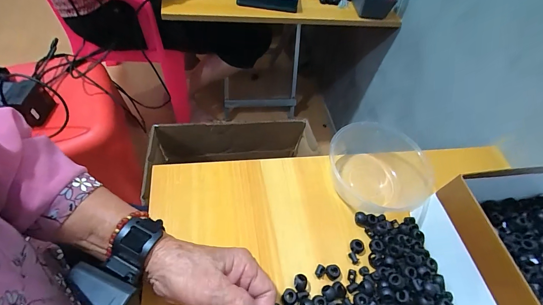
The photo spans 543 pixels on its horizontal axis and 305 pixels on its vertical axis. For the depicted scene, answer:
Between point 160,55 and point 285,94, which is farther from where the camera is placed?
point 285,94

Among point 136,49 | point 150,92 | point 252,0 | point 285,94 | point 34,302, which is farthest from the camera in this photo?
point 285,94

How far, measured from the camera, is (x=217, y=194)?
39.7cm

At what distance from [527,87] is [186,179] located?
0.610 metres

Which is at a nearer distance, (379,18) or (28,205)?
(28,205)

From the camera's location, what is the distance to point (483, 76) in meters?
0.578

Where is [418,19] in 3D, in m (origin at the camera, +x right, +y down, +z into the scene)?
(0.346, -0.313, 0.676)

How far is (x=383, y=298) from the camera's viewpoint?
329 mm

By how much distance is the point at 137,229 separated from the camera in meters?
0.273

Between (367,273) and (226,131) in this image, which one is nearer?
(367,273)

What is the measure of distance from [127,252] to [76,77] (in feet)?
1.970

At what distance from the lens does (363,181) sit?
0.440 metres

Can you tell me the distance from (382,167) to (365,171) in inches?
1.31

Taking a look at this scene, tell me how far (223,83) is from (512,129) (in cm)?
78.5

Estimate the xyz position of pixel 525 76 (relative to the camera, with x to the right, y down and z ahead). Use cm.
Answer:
(45.3, -13.7, 51.7)

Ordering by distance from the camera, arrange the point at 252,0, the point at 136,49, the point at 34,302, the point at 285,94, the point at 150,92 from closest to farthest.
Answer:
the point at 34,302 < the point at 252,0 < the point at 136,49 < the point at 150,92 < the point at 285,94

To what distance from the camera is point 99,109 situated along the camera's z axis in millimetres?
683

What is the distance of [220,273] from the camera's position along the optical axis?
26.0 centimetres

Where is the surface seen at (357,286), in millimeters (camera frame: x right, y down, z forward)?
(102, 161, 344)

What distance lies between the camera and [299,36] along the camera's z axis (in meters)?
1.018

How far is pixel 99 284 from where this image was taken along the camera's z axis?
0.827 feet

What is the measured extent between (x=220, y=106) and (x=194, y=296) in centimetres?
90.0

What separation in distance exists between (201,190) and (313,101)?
3.071 ft
